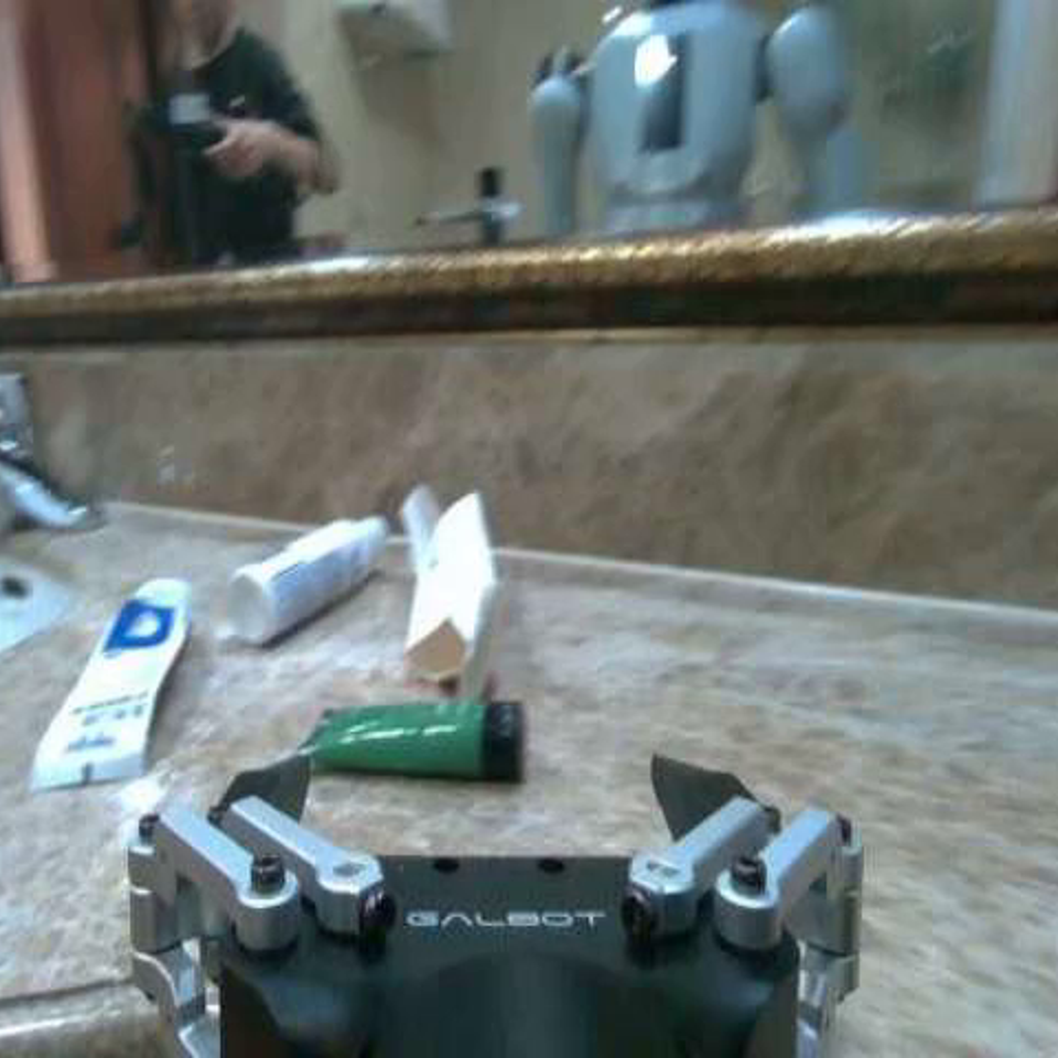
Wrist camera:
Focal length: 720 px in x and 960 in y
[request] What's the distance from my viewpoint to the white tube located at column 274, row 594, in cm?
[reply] 43.6 cm.
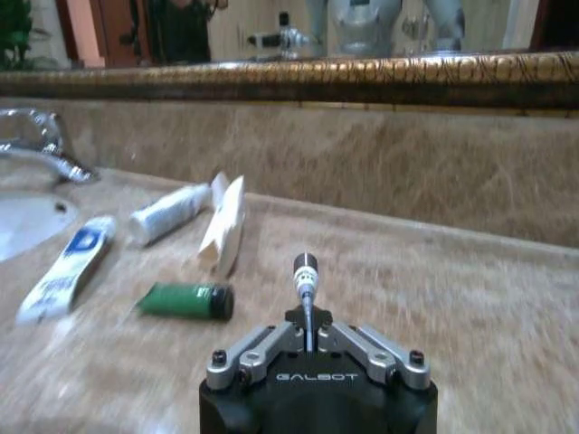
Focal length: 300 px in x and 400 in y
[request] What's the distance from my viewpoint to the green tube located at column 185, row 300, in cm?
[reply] 29.7 cm.
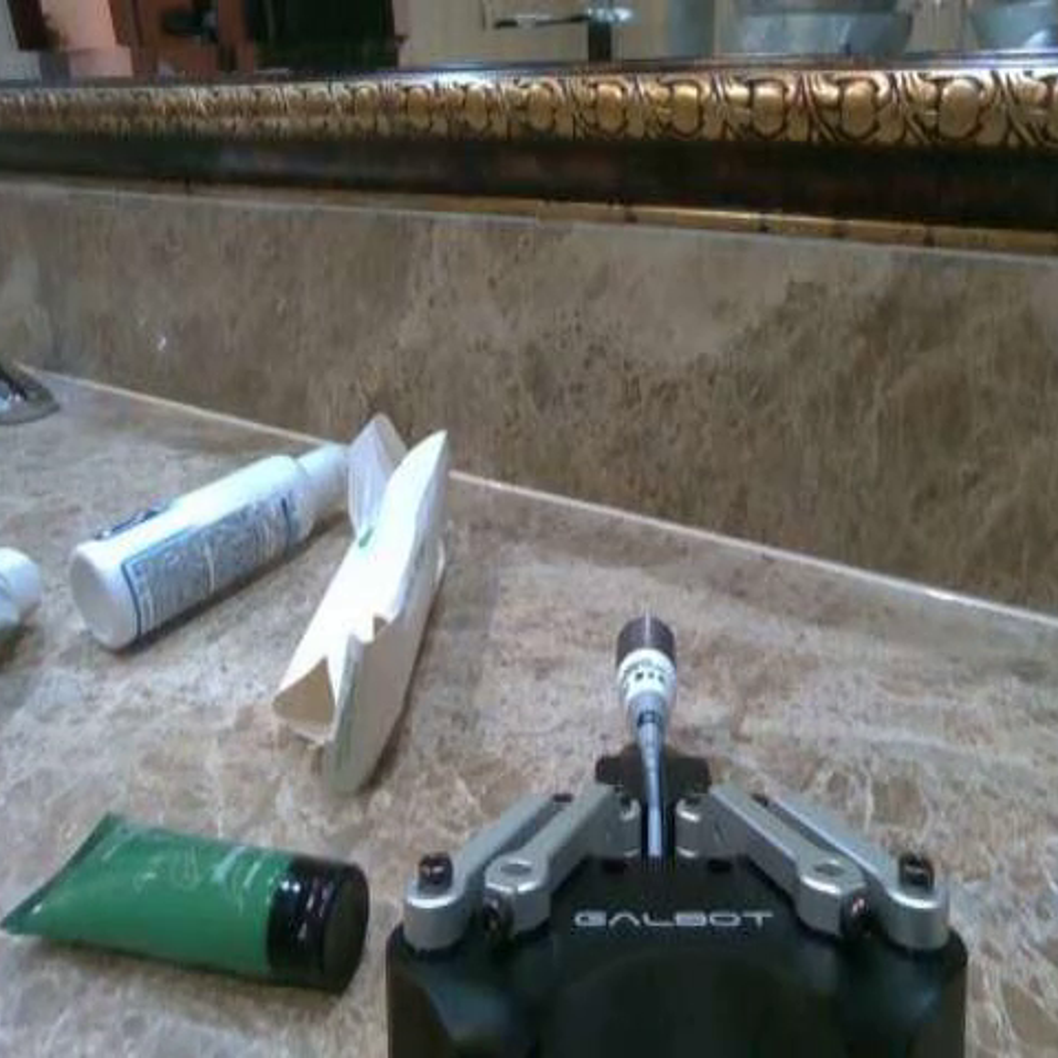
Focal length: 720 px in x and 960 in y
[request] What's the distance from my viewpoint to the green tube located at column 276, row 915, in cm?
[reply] 19.2 cm.
